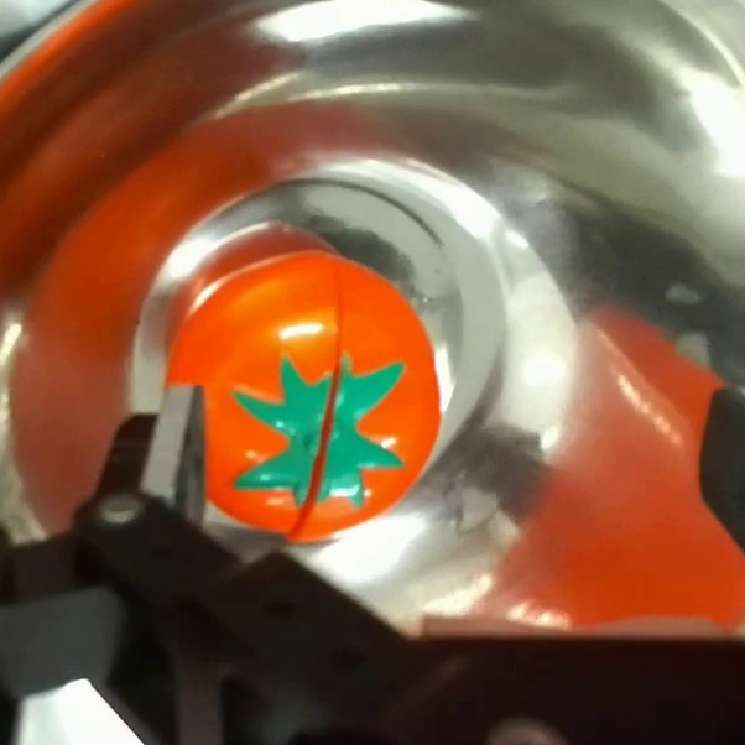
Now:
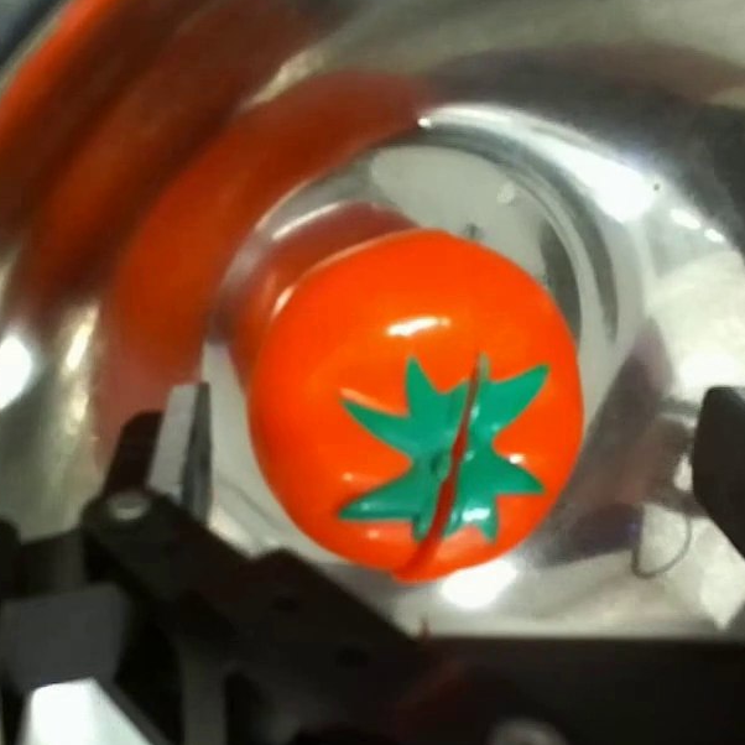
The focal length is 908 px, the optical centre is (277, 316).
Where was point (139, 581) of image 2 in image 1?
on the gripper
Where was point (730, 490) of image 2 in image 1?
on the gripper
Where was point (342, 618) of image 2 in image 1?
on the gripper
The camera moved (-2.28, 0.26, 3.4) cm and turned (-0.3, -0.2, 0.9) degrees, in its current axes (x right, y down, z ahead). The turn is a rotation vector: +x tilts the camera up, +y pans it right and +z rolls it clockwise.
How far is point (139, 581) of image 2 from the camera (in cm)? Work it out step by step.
Match in image 1: it moves with the camera, so can't triangulate
Depth by eye ≈ 10.4 cm
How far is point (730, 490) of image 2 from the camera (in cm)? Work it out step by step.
Match in image 1: it moves with the camera, so can't triangulate
Depth by eye ≈ 15.1 cm
